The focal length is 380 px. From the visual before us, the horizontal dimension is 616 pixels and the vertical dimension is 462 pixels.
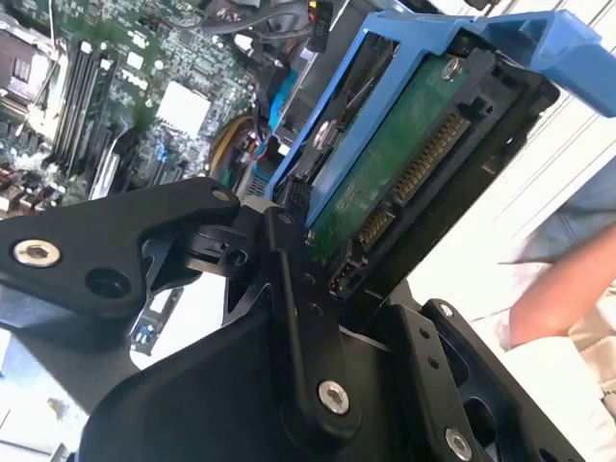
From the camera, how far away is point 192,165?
429 mm

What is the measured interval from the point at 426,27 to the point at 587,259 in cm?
66.8

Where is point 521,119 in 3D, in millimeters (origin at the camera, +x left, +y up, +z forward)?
(-46, 24, 81)

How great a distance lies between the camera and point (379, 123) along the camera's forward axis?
115mm

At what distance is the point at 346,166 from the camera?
12.2cm

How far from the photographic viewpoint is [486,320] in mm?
735

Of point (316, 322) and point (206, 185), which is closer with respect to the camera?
point (316, 322)

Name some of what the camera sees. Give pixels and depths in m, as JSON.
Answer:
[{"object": "blue bracket", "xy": [423, 33], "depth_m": 0.110}]

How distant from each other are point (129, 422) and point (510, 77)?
94 millimetres

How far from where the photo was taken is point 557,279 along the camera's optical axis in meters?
0.63

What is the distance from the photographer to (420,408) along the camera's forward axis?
0.07 meters

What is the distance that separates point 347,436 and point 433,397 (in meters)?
0.03

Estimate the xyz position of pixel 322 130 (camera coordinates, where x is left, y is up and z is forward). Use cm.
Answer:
(-0.7, 4.3, 16.4)

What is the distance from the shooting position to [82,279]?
0.210ft

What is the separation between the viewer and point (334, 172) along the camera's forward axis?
129mm

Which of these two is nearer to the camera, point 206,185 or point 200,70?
point 206,185

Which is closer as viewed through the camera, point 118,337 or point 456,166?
point 118,337

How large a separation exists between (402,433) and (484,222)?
18.37 inches
